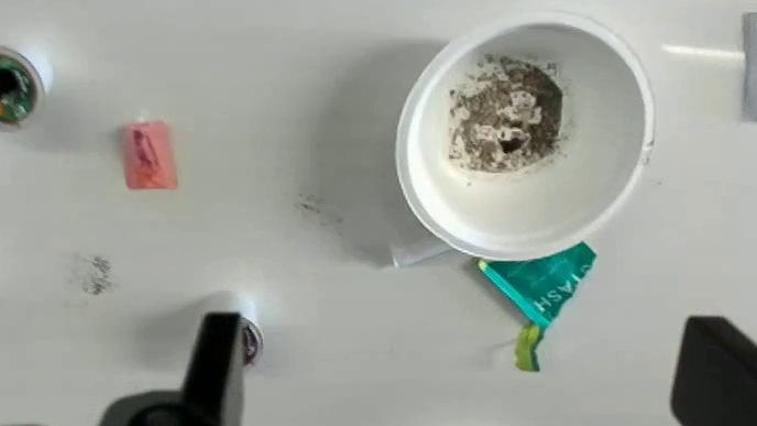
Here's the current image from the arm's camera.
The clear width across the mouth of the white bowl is 140 mm.
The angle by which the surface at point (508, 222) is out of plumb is 20 deg.
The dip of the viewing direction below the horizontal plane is 67 deg.
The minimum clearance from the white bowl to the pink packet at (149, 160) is 146 mm.
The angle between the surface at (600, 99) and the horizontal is 65 deg.
